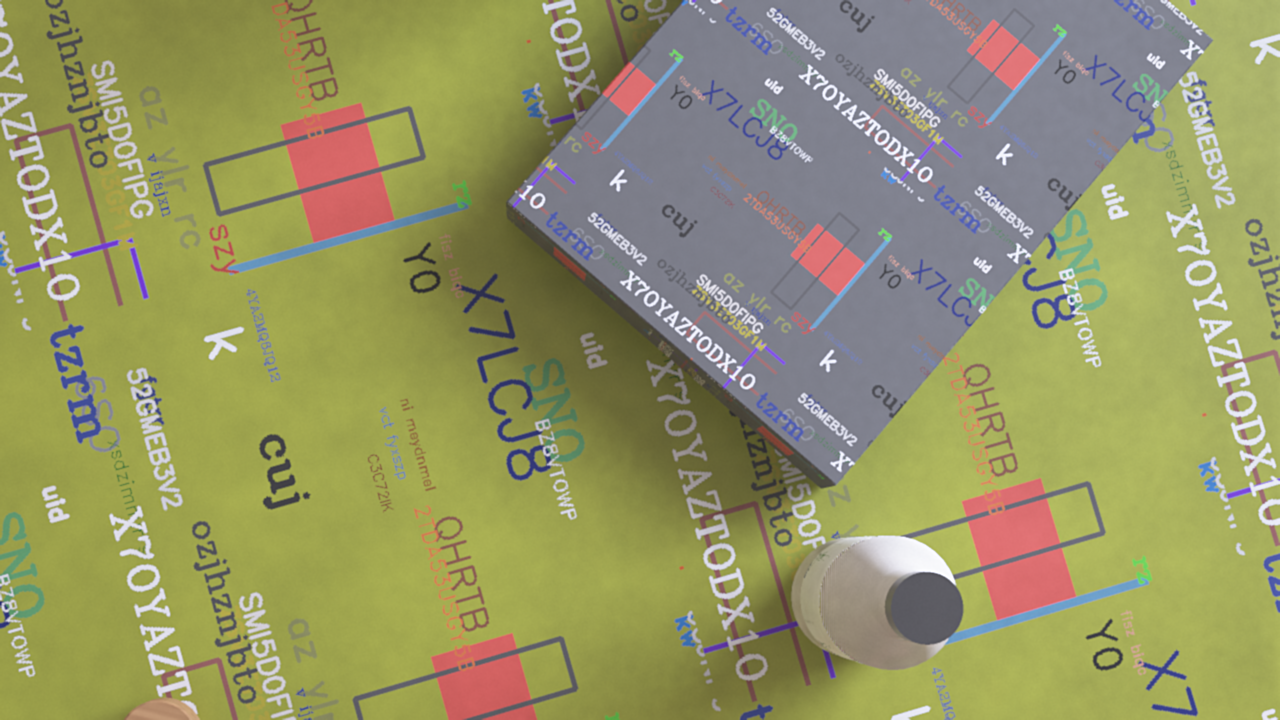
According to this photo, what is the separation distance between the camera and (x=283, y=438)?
1.19 metres

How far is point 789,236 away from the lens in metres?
1.15

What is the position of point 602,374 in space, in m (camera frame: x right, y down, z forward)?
(-0.019, 0.007, 1.199)

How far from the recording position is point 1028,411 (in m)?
1.21

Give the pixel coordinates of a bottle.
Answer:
(877, 600)

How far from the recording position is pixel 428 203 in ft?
3.94

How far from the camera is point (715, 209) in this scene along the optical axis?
115.0 centimetres

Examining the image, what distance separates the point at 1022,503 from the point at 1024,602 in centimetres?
5.0

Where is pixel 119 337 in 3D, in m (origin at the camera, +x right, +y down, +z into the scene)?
(-0.262, -0.011, 1.189)

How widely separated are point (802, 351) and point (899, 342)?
48 mm

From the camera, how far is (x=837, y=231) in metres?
1.15

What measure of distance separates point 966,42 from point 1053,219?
0.10 m

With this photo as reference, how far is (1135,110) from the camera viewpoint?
1.16 meters

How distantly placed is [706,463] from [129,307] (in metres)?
0.30

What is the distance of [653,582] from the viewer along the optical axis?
1.19 meters
